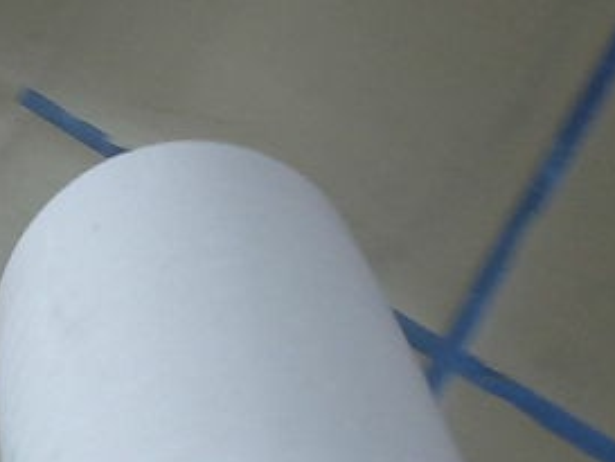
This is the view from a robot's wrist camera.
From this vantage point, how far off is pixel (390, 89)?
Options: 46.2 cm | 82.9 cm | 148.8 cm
46.2 cm
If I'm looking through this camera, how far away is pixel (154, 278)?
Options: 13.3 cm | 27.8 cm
13.3 cm
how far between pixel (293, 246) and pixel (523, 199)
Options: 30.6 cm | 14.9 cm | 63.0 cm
30.6 cm
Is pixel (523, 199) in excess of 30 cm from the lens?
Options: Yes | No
Yes
